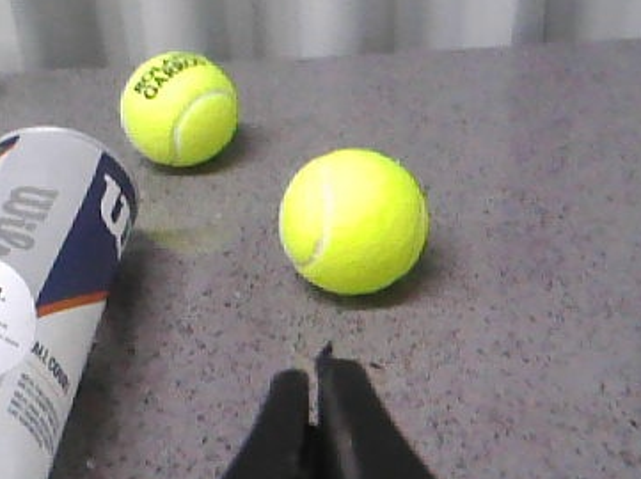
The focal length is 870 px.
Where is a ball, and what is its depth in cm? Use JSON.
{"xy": [356, 222], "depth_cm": 35.8}
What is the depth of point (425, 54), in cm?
66.0
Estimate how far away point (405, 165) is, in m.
0.50
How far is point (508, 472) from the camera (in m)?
0.30
